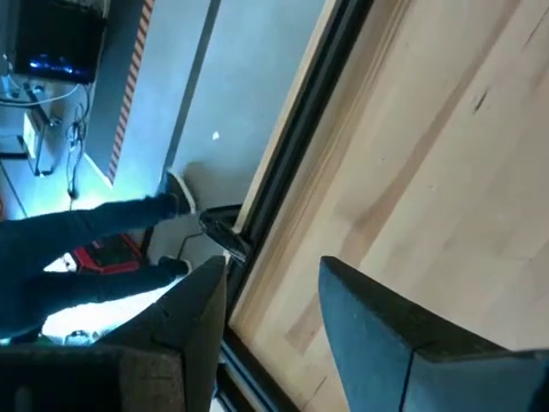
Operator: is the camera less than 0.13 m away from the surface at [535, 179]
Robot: no
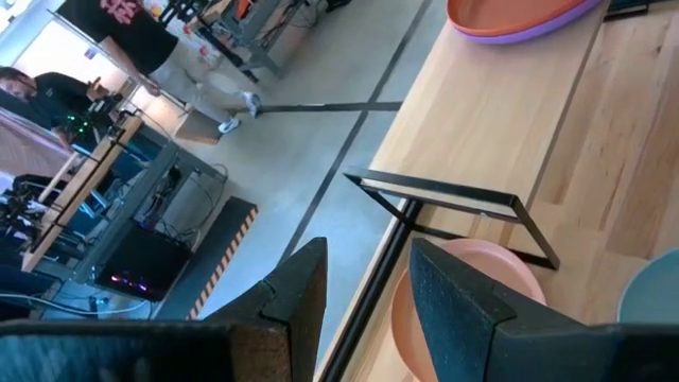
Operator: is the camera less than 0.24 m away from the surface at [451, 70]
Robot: no
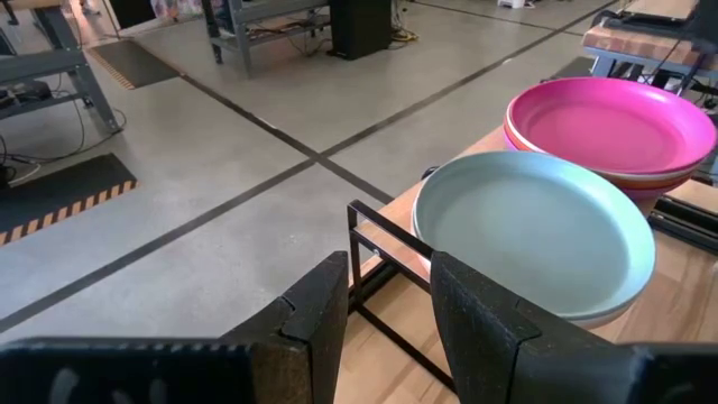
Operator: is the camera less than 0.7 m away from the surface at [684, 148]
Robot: yes
